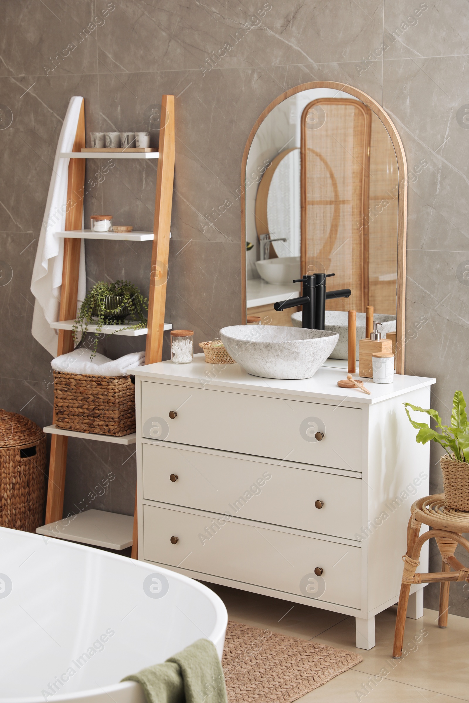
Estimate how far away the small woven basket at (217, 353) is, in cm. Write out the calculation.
Edge pixels: (198, 344), (235, 361)
Real size ≈ 15.2 cm
Size in the image = √((235 − 198)² + (361 − 344)²) = 41 px
Focal length ≈ 800 px
Depth = focal length × real size ÷ size in the image = 800 × 15.2 ÷ 41 = 296.6 cm
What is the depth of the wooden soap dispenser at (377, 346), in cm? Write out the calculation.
Edge pixels: (369, 338), (369, 378)
Real size ≈ 13.6 cm
Size in the image = 378 − 338 = 40 px
Depth = focal length × real size ÷ size in the image = 800 × 13.6 ÷ 40 = 272.0 cm
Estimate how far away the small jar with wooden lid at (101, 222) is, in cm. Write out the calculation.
Edge pixels: (90, 223), (111, 223)
Real size ≈ 8.7 cm
Size in the image = 111 − 90 = 21 px
Depth = focal length × real size ÷ size in the image = 800 × 8.7 ÷ 21 = 331.4 cm
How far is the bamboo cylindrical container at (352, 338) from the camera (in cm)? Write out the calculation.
Edge pixels: (352, 310), (351, 373)
Real size ≈ 22.7 cm
Size in the image = √((352 − 351)² + (373 − 310)²) = 63 px
Depth = focal length × real size ÷ size in the image = 800 × 22.7 ÷ 63 = 288.3 cm
